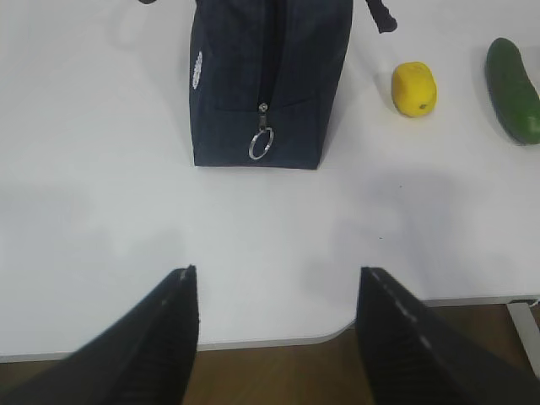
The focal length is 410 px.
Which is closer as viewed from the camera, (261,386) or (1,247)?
(1,247)

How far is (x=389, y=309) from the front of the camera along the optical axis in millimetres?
92

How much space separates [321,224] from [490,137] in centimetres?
23.4

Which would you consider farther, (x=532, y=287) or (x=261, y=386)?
(x=261, y=386)

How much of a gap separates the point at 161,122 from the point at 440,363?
1.403 feet

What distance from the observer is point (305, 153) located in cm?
40.9

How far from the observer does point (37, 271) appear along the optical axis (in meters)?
0.36

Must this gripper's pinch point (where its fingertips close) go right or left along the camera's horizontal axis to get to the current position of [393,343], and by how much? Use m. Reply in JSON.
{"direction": "right", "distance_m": 0.024}

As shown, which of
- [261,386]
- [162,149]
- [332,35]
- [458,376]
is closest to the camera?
[458,376]

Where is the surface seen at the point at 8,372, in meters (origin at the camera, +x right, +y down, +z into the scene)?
(-0.201, 0.141, 0.320)

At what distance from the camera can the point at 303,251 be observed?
0.38 meters

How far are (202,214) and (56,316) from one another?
145 mm

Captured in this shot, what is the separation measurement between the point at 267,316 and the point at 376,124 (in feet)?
0.83

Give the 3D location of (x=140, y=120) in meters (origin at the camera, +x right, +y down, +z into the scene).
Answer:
(-0.143, -0.076, 0.459)

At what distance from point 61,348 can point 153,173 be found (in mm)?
174

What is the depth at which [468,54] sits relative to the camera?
0.56 m

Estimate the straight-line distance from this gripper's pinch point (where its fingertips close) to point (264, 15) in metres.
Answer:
0.23

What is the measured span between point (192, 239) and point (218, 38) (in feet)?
0.58

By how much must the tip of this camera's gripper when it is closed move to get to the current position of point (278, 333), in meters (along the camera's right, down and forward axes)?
(0.005, 0.086, 0.218)

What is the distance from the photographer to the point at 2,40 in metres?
0.52

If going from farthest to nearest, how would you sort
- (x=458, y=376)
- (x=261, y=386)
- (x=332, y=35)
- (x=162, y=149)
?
(x=261, y=386), (x=162, y=149), (x=332, y=35), (x=458, y=376)

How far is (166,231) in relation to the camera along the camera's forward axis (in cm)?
38.4

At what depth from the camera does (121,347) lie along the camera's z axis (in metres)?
0.08

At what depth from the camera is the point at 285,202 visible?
0.41m

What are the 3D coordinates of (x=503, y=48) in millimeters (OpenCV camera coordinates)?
(291, -175, 523)

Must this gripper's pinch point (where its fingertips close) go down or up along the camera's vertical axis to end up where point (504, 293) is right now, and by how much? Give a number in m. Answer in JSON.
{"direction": "down", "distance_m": 0.061}

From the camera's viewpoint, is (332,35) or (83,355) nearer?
(83,355)
